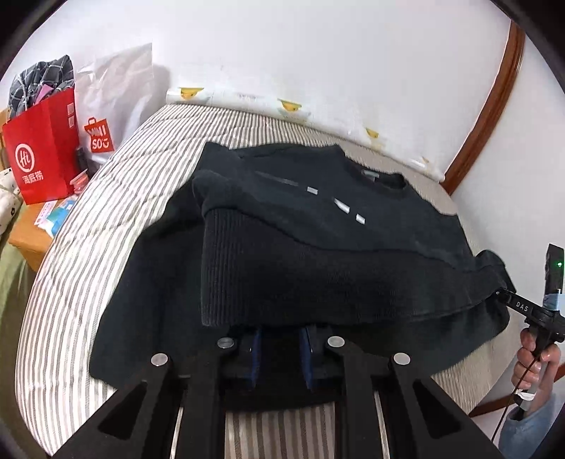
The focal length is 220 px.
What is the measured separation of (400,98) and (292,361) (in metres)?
0.679

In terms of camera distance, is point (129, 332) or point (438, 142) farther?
point (438, 142)

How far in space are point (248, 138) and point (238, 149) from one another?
0.078 meters

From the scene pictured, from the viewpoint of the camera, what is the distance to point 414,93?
0.426 m

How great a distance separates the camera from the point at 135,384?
0.163ft

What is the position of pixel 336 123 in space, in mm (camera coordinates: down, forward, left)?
(-309, 479, -147)

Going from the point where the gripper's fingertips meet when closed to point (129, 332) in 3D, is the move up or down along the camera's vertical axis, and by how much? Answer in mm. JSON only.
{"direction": "down", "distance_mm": 25}

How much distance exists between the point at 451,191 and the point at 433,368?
2.606 ft

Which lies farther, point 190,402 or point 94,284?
point 94,284

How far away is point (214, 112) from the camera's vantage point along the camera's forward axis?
395 mm

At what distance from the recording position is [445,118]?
1.533 ft

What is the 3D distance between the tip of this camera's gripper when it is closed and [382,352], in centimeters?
10.6

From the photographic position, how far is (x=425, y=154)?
58.3 cm

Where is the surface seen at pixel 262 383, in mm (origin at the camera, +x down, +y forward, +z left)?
(90, 119, 11)

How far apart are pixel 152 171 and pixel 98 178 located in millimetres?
79

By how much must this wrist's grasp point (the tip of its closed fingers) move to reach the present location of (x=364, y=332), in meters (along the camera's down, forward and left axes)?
(0.037, 0.027, -0.070)

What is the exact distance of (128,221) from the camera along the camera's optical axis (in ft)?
0.580

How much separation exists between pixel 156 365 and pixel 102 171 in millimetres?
281

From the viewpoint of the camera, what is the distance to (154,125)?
0.310 m

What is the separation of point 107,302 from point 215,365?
12.7cm

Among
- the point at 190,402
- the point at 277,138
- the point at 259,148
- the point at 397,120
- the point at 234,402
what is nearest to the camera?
the point at 190,402

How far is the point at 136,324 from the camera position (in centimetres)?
11.8

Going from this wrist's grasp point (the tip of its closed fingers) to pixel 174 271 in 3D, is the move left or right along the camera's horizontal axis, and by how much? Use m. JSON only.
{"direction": "left", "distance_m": 0.080}

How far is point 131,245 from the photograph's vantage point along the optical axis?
16.3cm

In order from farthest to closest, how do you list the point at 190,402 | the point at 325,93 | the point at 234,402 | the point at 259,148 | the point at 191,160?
the point at 325,93, the point at 259,148, the point at 191,160, the point at 234,402, the point at 190,402

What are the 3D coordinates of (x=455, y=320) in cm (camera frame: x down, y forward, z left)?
(9.3, 18.6, -21.5)

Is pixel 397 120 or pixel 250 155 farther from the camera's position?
pixel 397 120
